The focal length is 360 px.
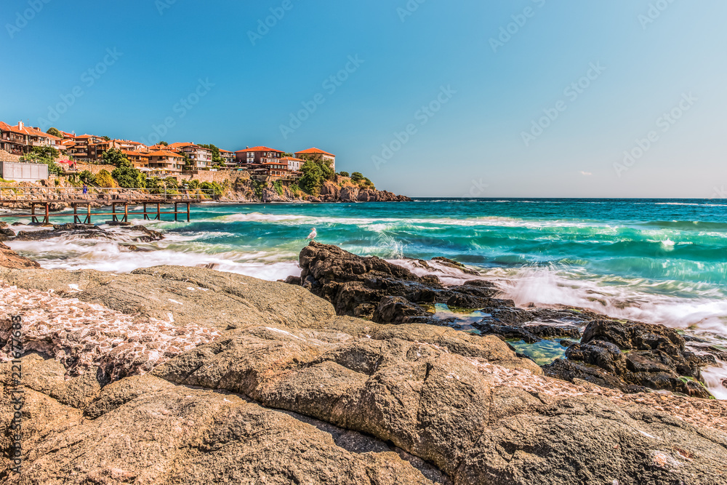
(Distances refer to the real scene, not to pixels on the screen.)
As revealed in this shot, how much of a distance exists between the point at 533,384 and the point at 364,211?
60.5 metres

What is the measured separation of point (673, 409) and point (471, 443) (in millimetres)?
2915

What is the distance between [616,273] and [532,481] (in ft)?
49.7

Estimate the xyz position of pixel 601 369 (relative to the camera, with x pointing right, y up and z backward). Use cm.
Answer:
(378, -202, -571)

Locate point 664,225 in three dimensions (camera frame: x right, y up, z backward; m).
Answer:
(26.06, 1.45, -31.06)

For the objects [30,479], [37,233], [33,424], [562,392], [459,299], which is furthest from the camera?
[37,233]

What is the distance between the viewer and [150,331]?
4160 mm

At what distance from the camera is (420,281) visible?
11789mm

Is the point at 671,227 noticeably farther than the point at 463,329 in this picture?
Yes

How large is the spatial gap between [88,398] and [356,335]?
11.6ft

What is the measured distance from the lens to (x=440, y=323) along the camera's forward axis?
815 cm

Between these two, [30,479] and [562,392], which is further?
[562,392]

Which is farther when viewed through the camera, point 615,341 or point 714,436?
point 615,341

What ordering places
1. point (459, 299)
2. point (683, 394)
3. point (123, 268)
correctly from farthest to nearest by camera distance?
1. point (123, 268)
2. point (459, 299)
3. point (683, 394)

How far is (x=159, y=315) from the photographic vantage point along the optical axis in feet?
15.3

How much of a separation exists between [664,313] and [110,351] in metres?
11.8

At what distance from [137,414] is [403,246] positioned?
19705mm

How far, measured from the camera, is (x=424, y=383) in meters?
2.90

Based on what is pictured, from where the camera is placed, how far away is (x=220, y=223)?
124 ft

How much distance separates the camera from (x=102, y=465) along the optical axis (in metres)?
2.31

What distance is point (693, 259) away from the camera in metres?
16.3

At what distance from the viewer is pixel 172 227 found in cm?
3262

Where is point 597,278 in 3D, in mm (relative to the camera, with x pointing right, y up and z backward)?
(8712, -1328, -13391)
